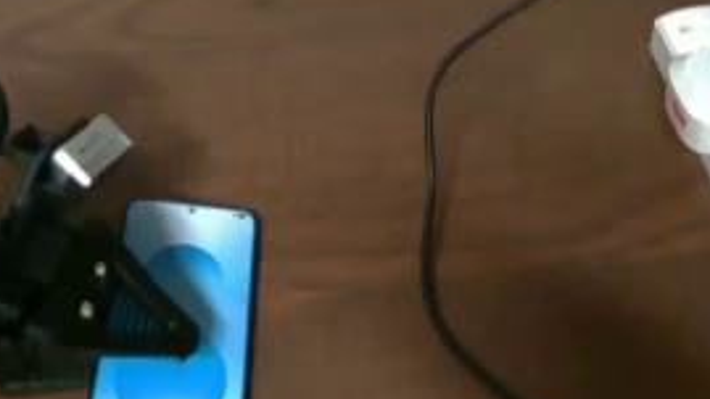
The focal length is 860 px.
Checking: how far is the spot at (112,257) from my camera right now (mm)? 387
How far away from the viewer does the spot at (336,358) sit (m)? 0.445
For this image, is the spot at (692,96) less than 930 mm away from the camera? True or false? True.
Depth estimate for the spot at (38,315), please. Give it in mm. 357
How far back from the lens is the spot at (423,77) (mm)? 544
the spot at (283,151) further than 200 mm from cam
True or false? True.
